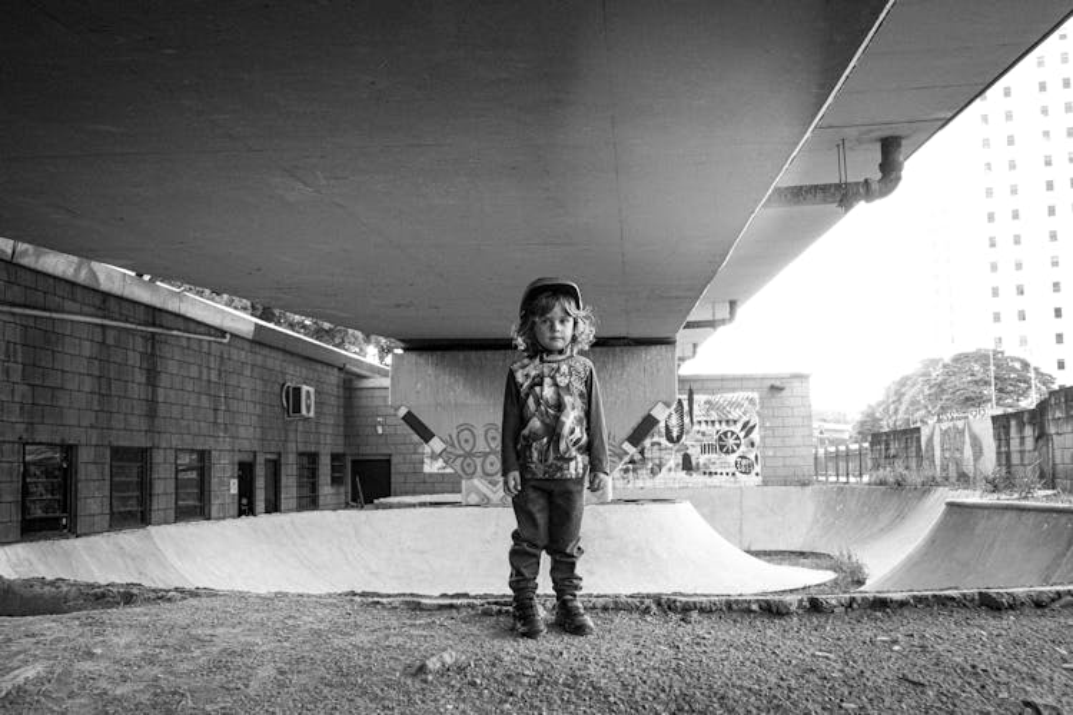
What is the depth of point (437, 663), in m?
3.88
